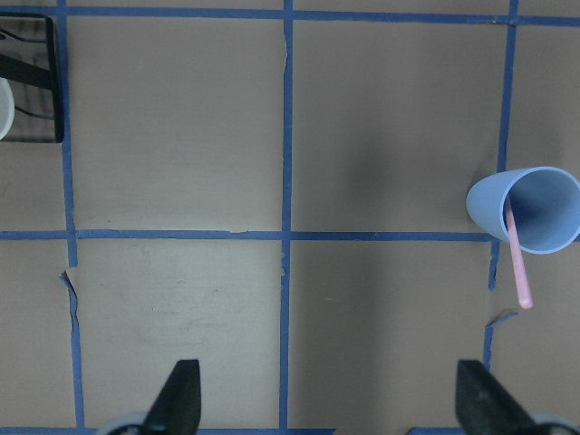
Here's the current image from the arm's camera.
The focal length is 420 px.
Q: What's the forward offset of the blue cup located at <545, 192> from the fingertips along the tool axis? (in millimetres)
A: 277
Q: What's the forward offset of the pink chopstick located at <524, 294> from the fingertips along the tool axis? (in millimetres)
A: 203
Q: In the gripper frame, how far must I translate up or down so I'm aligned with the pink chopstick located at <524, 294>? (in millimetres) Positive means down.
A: 31
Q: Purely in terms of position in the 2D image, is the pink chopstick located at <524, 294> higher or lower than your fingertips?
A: Higher
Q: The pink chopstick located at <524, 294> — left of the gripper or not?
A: No
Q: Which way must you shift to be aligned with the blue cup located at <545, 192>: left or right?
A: right
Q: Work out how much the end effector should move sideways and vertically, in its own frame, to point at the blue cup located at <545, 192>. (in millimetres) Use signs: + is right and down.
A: 243, -54
